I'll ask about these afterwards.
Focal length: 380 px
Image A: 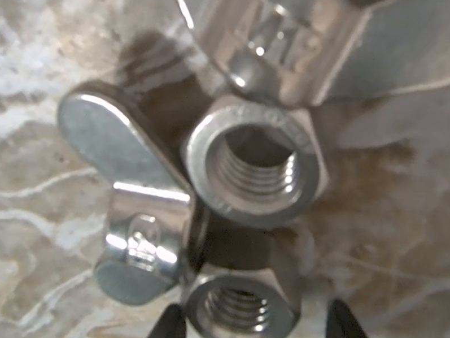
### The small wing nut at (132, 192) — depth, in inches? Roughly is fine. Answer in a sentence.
Looking through the camera, the small wing nut at (132, 192) is about 3 inches away.

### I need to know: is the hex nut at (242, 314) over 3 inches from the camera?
yep

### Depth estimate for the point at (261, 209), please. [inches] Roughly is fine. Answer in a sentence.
The point at (261, 209) lies at roughly 3 inches from the camera.

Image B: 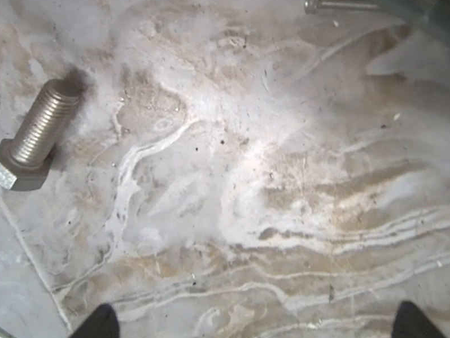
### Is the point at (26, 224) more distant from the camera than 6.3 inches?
yep

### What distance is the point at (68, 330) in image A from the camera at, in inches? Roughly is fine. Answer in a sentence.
Relative to the camera, the point at (68, 330) in image A sits at a depth of 5 inches.

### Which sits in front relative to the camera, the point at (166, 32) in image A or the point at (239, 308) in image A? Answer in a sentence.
Weighing the point at (166, 32) in image A against the point at (239, 308) in image A for camera distance, the nearer is the point at (166, 32) in image A.

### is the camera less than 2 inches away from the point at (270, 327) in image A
nope

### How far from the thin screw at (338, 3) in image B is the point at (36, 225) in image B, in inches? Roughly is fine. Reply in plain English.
Straight-line distance, the point at (36, 225) in image B to the thin screw at (338, 3) in image B: 7 inches.

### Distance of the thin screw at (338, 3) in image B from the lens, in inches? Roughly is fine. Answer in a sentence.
The depth of the thin screw at (338, 3) in image B is 5 inches.

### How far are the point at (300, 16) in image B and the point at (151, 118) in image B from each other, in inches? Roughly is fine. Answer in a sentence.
The estimated distance from the point at (151, 118) in image B to the point at (300, 16) in image B is 3 inches.

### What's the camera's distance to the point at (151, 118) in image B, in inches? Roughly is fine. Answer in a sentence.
From the look of it, the point at (151, 118) in image B is 7 inches from the camera.

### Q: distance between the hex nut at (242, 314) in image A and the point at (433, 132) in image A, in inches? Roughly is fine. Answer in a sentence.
Going straight from the hex nut at (242, 314) in image A to the point at (433, 132) in image A covers 2 inches.

